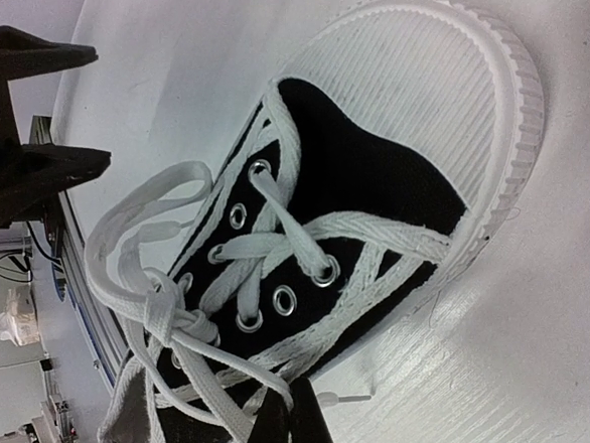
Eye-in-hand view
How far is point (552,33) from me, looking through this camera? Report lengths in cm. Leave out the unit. 8.2
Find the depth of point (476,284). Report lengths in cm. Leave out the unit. 10.7
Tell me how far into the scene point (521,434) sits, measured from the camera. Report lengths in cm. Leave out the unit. 9.4
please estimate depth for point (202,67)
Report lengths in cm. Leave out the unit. 19.8
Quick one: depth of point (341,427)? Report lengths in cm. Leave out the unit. 14.5
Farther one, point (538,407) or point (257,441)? point (538,407)
